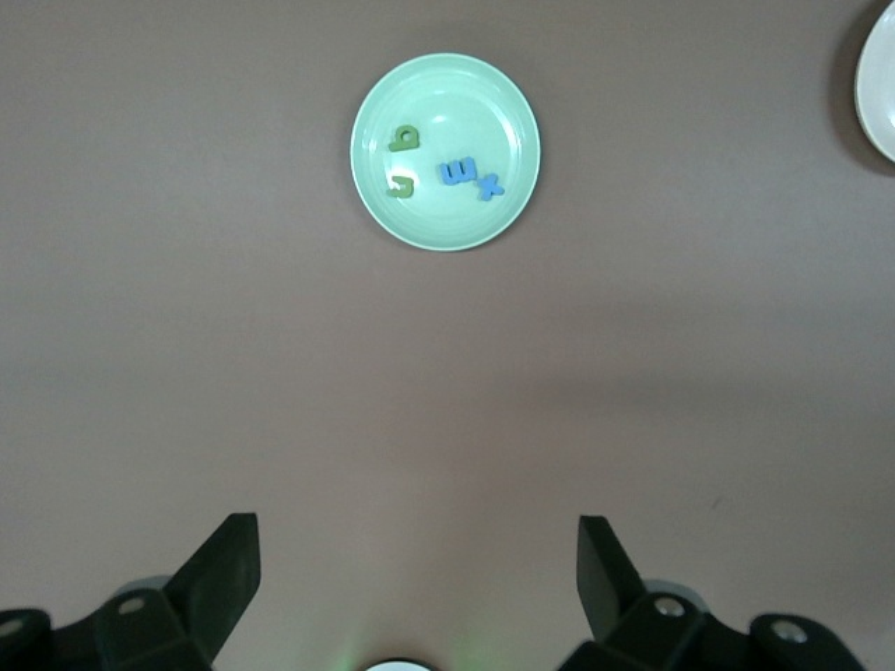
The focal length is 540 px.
Q1. how wide would u say the green plate is
Roughly is fine.
A1. 20 centimetres.

Q2. What distance separates the green plate from the camera? Roughly is fine.
A2. 58 centimetres.

